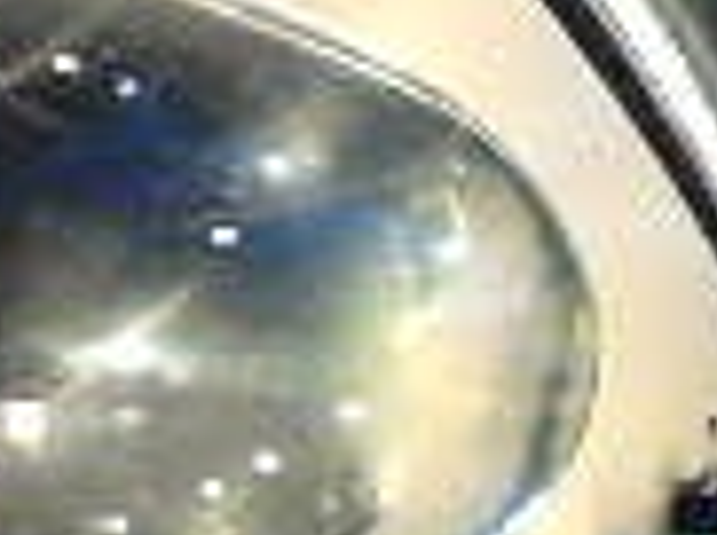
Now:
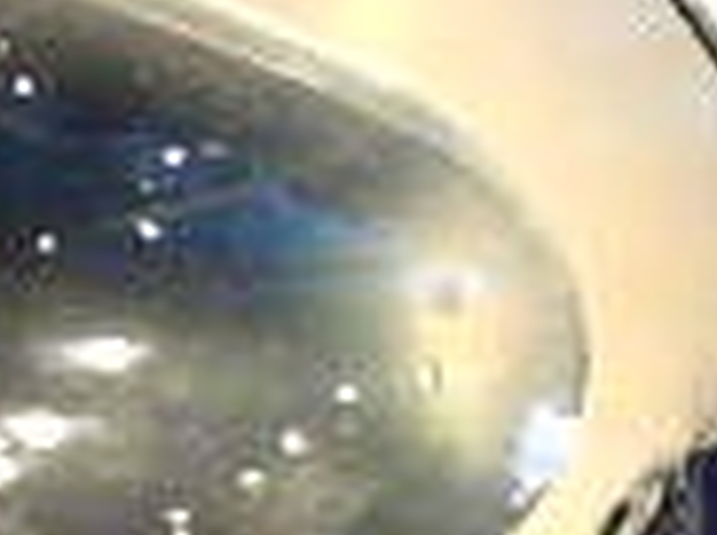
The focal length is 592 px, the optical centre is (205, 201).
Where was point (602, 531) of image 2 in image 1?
out of view
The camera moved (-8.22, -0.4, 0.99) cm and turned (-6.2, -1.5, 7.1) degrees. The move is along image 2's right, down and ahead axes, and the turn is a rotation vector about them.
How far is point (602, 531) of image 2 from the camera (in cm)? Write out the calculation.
In image 1: out of view, so can't triangulate
Estimated depth ≈ 47.7 cm
